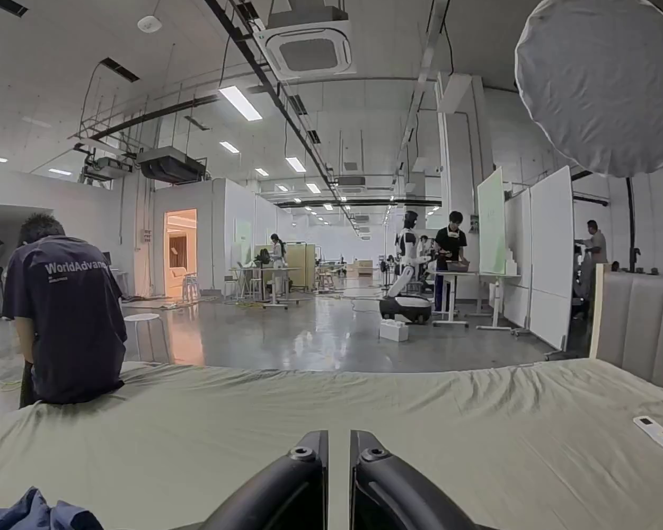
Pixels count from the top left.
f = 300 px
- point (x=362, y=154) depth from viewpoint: 812 cm
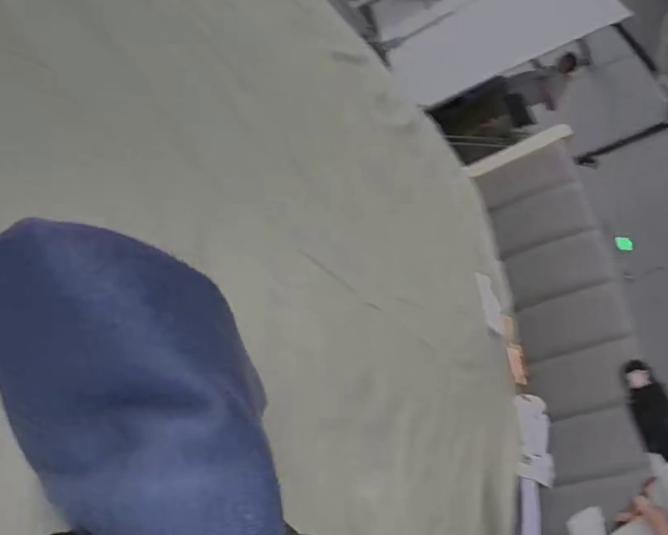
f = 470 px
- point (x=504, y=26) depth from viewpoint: 301 cm
